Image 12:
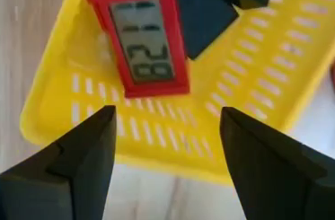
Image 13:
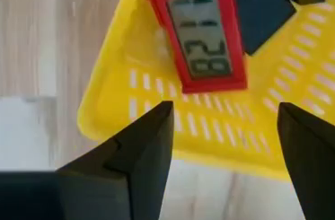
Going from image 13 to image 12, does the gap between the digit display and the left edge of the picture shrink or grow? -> shrink
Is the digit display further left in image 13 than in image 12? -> no
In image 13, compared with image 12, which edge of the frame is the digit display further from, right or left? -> left
